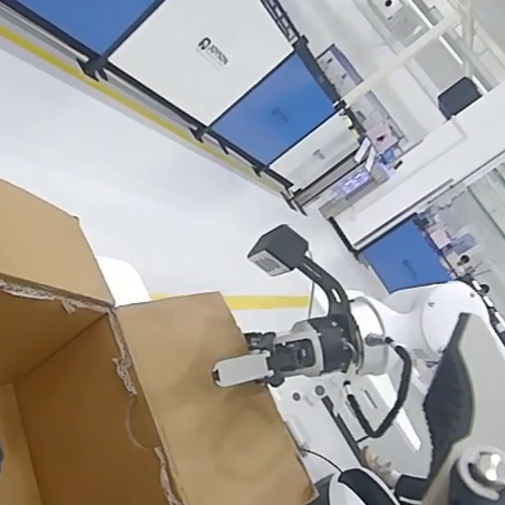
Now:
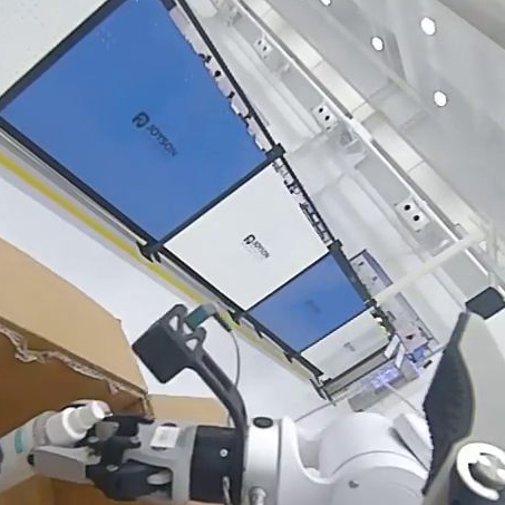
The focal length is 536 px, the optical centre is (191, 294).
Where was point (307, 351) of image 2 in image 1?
[275, 163]
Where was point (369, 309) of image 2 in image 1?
[339, 111]
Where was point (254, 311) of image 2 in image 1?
[217, 126]
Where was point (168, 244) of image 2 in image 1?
[113, 58]
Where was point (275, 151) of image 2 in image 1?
out of view
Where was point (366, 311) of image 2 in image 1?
[335, 114]
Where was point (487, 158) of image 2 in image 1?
out of view
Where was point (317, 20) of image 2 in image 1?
out of view
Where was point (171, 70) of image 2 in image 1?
out of view
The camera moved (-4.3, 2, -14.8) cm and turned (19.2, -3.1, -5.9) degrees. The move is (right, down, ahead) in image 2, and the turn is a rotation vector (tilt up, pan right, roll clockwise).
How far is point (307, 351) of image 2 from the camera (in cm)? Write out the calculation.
Same point in image 1: (275, 163)
Lens distortion: small
Without the rotation = (275, 163) rotated by (-19.2, 3.1, 5.9) degrees = (307, 355)
Parallax in y = 355 − 351 = 4 px, too small to triangulate
Depth by eye ≈ 545.4 cm
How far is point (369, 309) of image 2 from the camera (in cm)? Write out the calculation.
Same point in image 1: (339, 111)
Lens distortion: small
Without the rotation = (339, 111) rotated by (-19.2, 3.1, 5.9) degrees = (371, 312)
Parallax in y = 312 − 309 = 3 px, too small to triangulate
Depth by eye ≈ 521.9 cm
